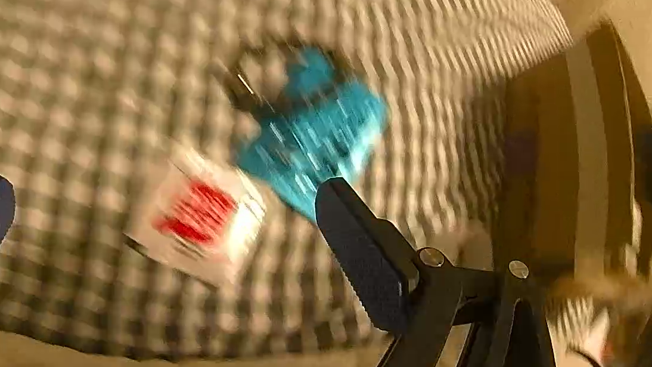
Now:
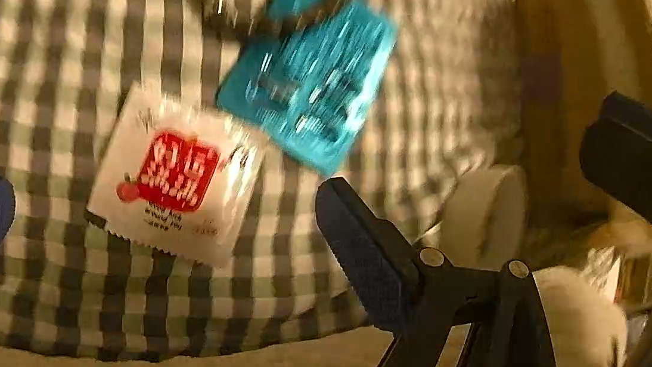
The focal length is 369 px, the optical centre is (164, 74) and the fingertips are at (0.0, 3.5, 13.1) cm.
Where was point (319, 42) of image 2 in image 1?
[322, 116]
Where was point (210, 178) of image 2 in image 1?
[227, 219]
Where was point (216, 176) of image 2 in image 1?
[232, 218]
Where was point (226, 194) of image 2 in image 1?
[239, 233]
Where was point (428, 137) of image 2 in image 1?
[408, 198]
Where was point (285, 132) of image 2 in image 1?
[288, 189]
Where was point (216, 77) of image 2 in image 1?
[240, 142]
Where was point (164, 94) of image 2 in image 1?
[198, 153]
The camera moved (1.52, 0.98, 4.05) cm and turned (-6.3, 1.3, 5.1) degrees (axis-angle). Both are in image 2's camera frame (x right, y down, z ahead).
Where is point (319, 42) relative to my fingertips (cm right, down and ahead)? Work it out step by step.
In image 1: (322, 116)
Lens distortion: too large to triangulate
Estimated depth ≈ 16.2 cm
Right of the camera ≈ 7.3 cm
Down from the camera ≈ -1.5 cm
Offset = (right, down, depth) - fingertips = (7.3, -1.5, 16.2) - (0.0, 3.5, 13.1) = (7.3, -5.0, 3.1) cm
Is that point where the fingertips would close? no
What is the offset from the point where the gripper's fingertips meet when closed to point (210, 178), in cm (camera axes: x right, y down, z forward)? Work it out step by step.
In image 1: (227, 219)
Lens distortion: too large to triangulate
Estimated depth ≈ 14.0 cm
Right of the camera ≈ 1.8 cm
Down from the camera ≈ 4.1 cm
Offset = (right, down, depth) - fingertips = (1.8, 4.1, 14.0) - (0.0, 3.5, 13.1) = (1.8, 0.6, 0.9) cm
Is that point where the fingertips would close? maybe
